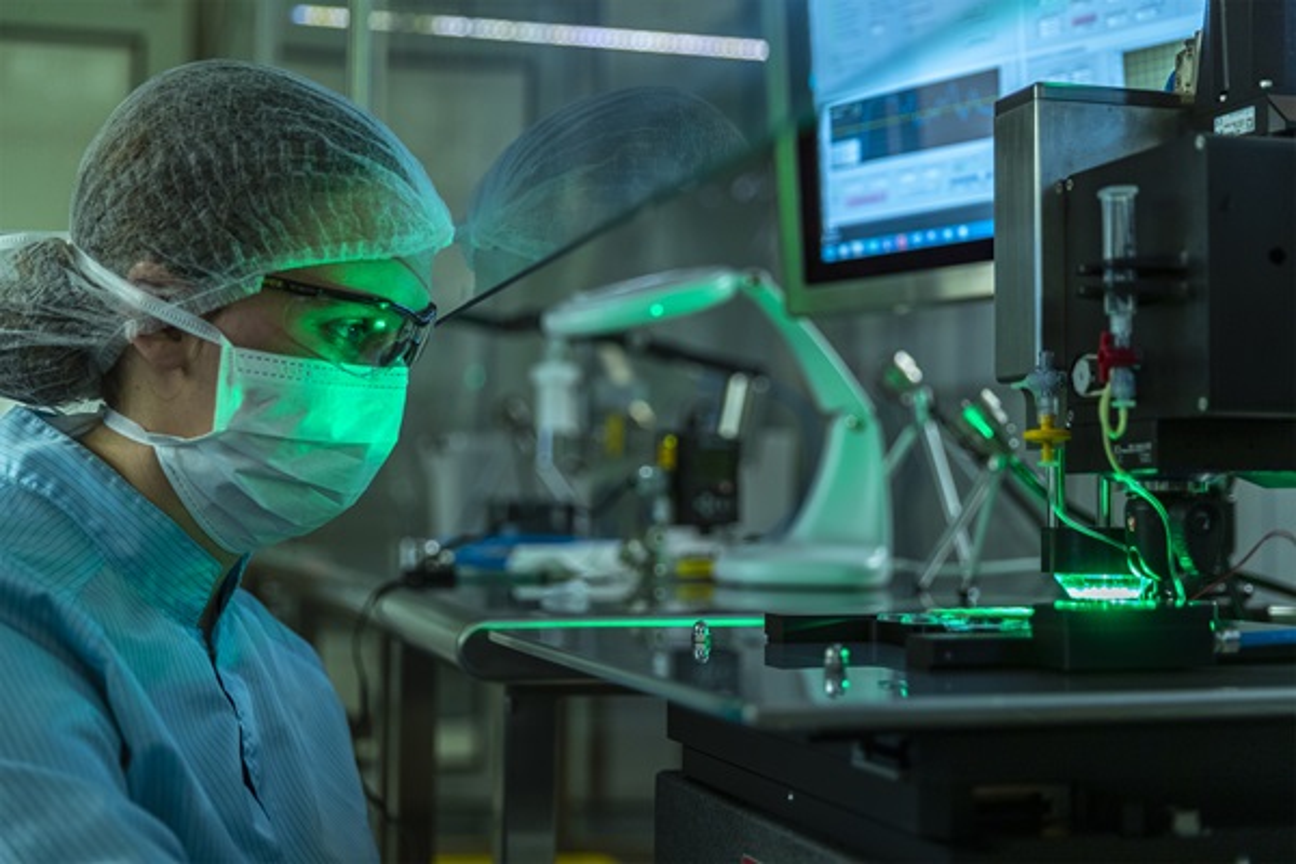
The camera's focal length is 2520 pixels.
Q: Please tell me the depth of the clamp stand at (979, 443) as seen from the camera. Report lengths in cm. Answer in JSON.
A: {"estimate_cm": 214.3}
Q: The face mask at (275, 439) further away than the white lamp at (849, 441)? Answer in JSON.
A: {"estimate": false}
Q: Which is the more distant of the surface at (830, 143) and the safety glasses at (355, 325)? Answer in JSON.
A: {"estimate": "surface at (830, 143)"}
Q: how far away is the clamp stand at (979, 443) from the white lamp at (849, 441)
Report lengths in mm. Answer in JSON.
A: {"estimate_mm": 202}
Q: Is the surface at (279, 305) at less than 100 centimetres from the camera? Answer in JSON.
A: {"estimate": false}
